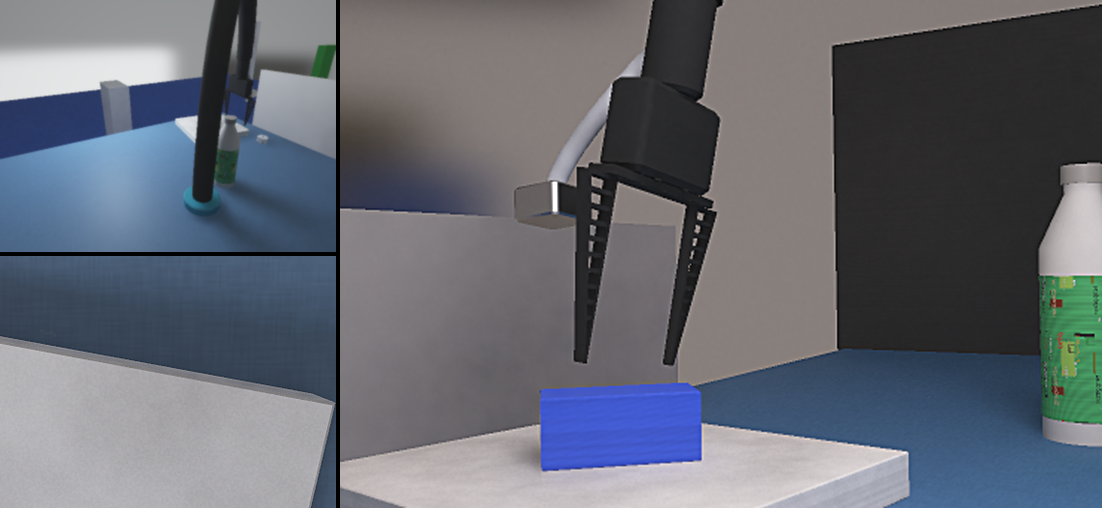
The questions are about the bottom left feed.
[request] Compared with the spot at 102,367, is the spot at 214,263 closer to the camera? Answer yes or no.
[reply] No
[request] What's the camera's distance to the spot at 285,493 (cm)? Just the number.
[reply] 13.3
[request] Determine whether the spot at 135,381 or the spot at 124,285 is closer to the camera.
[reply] spot at 135,381
